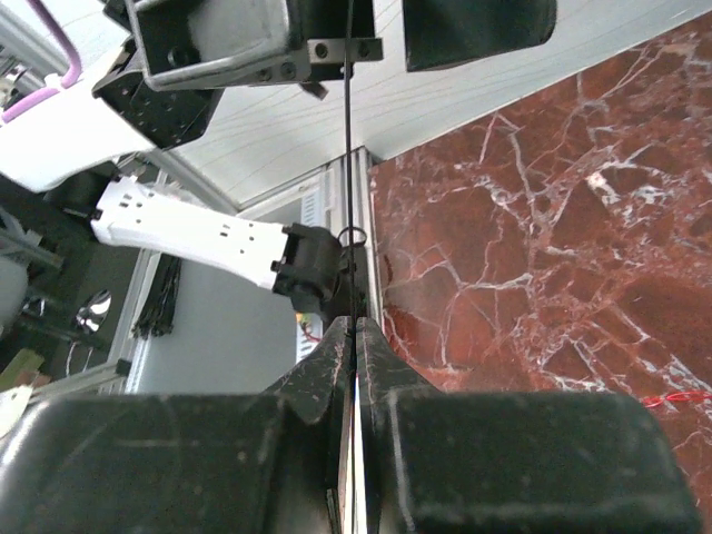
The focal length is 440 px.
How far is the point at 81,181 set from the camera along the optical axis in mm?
429

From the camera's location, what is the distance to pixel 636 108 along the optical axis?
0.52m

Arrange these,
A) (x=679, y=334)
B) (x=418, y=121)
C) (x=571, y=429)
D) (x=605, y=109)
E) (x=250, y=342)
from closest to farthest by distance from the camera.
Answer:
1. (x=571, y=429)
2. (x=679, y=334)
3. (x=605, y=109)
4. (x=250, y=342)
5. (x=418, y=121)

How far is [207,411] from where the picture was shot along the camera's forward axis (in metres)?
0.03

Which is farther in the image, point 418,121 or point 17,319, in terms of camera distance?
point 17,319

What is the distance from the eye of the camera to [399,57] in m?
0.62

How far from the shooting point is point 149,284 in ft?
2.83

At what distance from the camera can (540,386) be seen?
0.42 metres

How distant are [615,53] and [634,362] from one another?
16.91 inches

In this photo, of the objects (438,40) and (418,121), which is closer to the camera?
(438,40)

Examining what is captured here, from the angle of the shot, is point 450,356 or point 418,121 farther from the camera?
point 418,121

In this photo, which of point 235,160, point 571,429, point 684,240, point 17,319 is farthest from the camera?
point 17,319

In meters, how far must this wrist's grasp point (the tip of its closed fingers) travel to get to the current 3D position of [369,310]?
0.42

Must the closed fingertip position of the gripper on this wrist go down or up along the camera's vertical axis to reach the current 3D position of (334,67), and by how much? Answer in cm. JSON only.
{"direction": "up", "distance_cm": 10.5}

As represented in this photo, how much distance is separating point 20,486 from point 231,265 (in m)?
0.45

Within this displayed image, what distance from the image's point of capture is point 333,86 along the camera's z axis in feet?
2.16

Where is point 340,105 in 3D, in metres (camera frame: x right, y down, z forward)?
(-0.028, -0.261, 0.689)

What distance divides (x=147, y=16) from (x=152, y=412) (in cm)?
14.8

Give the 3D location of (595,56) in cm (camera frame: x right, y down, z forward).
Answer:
(33.8, -30.5, 61.5)

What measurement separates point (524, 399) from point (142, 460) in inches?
1.11

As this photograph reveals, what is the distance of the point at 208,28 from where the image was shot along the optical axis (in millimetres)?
130

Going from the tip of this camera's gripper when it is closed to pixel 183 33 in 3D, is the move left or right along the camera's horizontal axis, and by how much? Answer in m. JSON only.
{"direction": "left", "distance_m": 0.052}

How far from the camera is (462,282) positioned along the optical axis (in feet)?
1.73

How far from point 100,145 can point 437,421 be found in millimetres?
376

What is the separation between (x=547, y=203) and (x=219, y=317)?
0.54 metres

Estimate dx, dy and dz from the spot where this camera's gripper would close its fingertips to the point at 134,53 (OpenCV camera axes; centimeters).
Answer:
(-14.4, -16.2, 13.9)

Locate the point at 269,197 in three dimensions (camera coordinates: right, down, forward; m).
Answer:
(-0.171, -0.140, 0.839)
